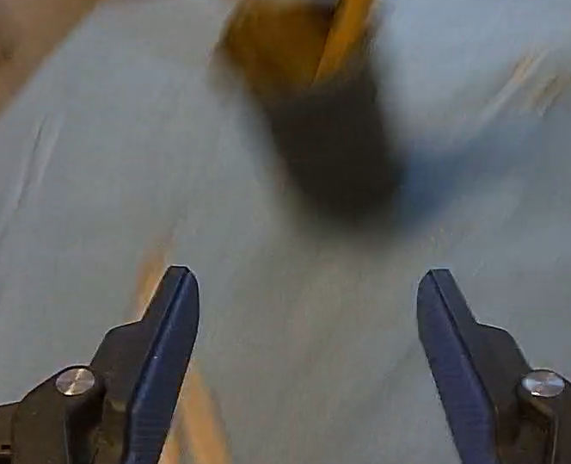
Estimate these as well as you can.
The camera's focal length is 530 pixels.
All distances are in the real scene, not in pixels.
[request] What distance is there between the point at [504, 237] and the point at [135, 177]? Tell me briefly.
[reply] It's about 10.0 inches.
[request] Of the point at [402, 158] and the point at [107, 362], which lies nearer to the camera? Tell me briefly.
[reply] That would be the point at [107, 362].
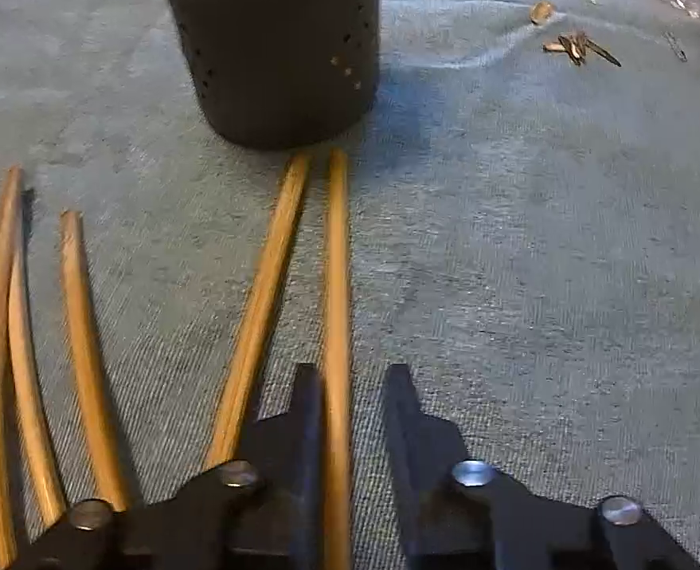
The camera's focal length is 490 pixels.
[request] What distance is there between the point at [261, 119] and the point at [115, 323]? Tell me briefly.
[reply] It's about 3.3 inches.
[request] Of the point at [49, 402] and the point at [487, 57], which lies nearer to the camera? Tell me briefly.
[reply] That would be the point at [49, 402].
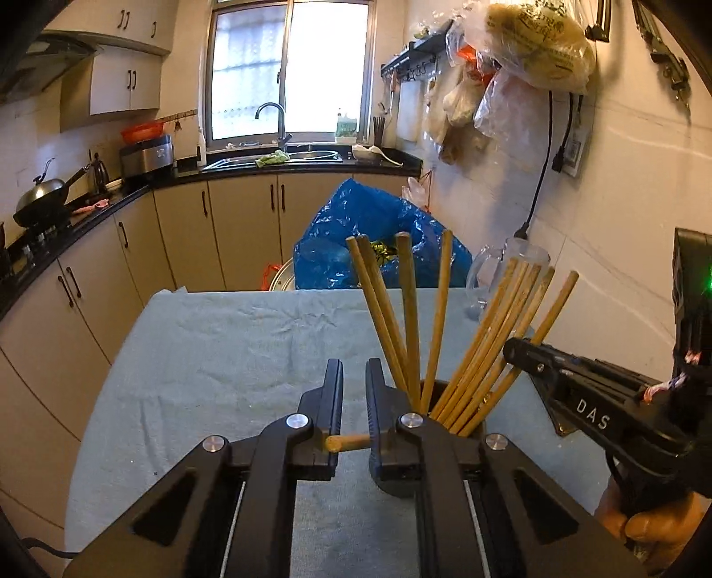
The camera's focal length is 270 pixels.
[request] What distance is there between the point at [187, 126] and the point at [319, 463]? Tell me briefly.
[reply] It's about 81.8 inches.
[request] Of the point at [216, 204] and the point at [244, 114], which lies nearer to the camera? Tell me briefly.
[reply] That would be the point at [216, 204].
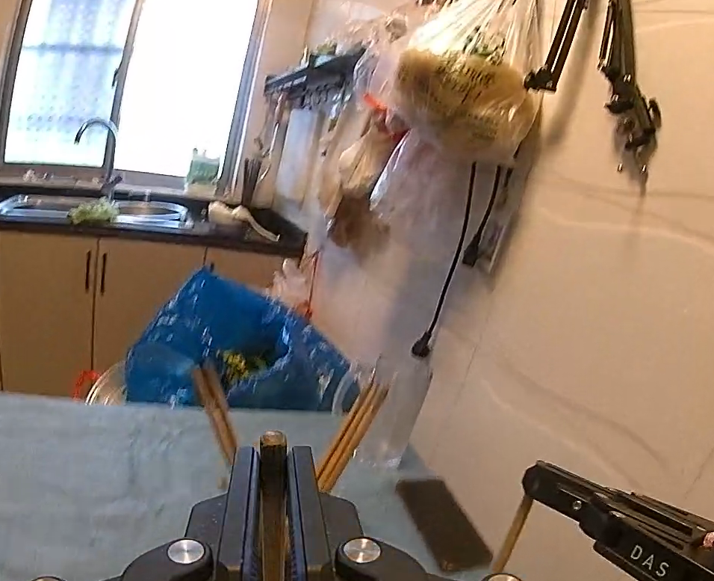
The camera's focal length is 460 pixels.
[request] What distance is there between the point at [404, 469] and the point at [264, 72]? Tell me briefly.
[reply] It's about 72.4 inches.
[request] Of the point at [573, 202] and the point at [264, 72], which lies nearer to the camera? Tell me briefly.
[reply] That would be the point at [573, 202].
